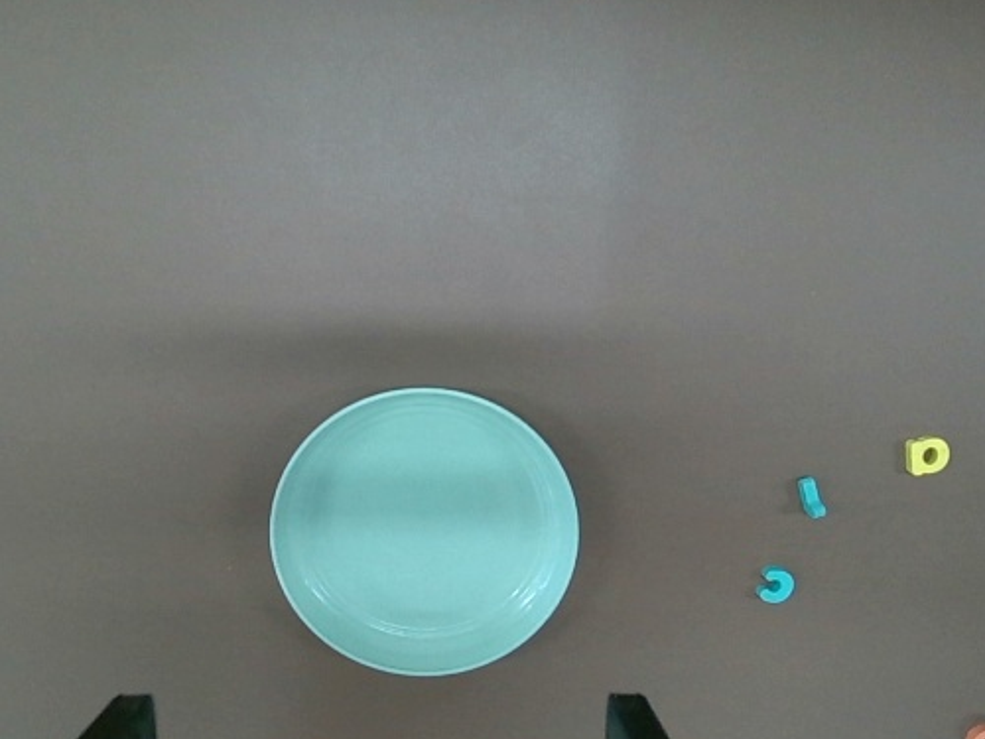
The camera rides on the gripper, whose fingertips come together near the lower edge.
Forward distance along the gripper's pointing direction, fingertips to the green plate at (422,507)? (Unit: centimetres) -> 33.8 centimeters more.
